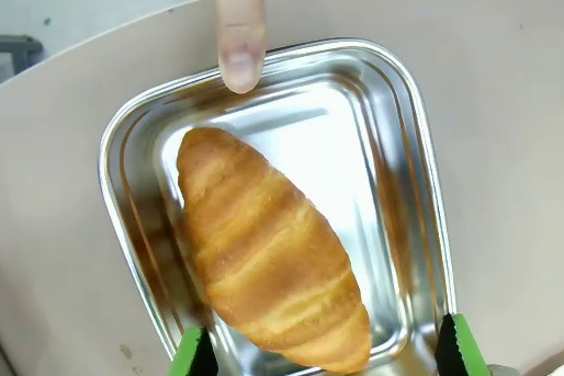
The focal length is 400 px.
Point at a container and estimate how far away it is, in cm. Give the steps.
Location: (418, 177)
Endpoints: (142, 298), (443, 209)
Apparent size = √((443 − 142)² + (298 − 209)²) = 314 px
True size ≈ 13.0 cm
Depth = focal length × true size ÷ apparent size = 400 × 13.0 ÷ 314 = 16.6 cm
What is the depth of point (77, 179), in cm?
19.0
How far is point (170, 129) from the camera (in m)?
0.18
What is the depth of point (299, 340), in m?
0.18
